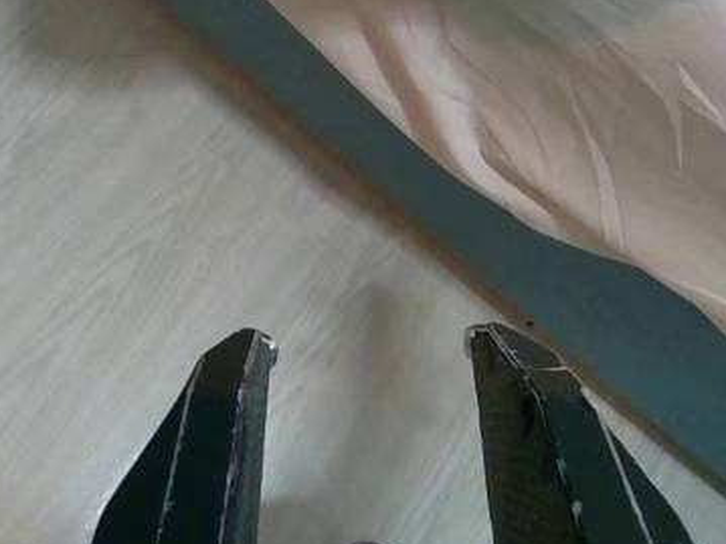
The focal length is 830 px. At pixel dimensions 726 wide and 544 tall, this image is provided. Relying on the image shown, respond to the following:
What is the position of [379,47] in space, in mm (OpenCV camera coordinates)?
(10, -152, 541)

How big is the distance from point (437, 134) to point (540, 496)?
498 millimetres

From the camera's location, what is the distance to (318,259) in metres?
0.765

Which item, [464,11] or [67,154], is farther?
[67,154]

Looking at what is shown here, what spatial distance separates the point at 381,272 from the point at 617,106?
34.1 centimetres

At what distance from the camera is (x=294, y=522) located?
0.711 meters

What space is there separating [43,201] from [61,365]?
0.143m

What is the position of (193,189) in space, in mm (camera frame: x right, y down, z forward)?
(-158, -77, 739)

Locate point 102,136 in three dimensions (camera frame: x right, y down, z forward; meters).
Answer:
(-0.238, -0.124, 0.721)

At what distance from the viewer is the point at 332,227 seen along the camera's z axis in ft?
2.548

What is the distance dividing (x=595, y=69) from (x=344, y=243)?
0.352 m

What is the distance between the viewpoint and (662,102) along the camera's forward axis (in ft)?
1.532

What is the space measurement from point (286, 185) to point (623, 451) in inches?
27.55

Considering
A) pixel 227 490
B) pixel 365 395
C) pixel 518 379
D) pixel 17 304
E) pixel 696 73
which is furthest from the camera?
pixel 365 395

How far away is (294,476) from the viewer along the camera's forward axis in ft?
2.359

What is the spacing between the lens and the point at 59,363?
0.666 m

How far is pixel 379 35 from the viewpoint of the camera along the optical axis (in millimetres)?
535

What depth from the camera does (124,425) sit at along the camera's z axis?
67.5cm

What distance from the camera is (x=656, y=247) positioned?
554 millimetres

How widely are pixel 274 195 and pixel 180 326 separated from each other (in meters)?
0.152

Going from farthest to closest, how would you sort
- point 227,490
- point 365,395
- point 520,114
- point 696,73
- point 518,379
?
point 365,395 → point 520,114 → point 696,73 → point 518,379 → point 227,490

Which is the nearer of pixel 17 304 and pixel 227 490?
pixel 227 490

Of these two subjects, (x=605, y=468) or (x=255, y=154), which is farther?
(x=255, y=154)
